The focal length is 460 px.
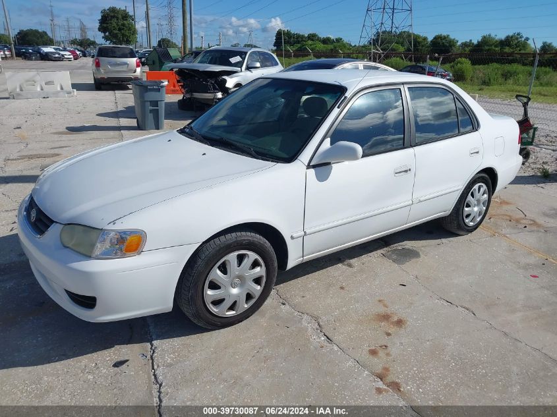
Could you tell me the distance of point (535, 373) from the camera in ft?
9.48

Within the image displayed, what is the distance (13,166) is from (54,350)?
481 centimetres

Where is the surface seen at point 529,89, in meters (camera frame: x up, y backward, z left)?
(2.60, -10.08, -5.47)

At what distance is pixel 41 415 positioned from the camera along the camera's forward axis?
94.3 inches

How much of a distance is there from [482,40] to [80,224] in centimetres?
5837

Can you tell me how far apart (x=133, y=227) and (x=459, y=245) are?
339 cm

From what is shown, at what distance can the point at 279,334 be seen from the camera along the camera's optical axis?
10.3 ft

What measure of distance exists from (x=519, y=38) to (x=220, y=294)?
5348 centimetres

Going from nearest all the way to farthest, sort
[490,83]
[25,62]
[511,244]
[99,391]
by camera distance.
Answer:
[99,391], [511,244], [490,83], [25,62]

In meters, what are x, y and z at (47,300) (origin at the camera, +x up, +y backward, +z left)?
(-0.68, -3.43, 1.72)

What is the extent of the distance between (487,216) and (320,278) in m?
2.78

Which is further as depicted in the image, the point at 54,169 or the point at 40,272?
the point at 54,169

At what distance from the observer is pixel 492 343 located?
3.17 meters

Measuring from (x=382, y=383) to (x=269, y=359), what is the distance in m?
0.69

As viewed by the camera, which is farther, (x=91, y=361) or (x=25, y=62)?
(x=25, y=62)

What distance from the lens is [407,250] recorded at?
15.0ft

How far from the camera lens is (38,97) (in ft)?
46.6

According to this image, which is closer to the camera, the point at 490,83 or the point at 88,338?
the point at 88,338

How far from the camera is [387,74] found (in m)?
4.12

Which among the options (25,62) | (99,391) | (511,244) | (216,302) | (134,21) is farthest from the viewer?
(134,21)

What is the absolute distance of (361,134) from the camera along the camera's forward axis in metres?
3.67

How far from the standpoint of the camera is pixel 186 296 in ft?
9.48

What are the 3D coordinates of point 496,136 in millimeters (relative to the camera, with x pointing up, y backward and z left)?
(734, -4727, -2223)
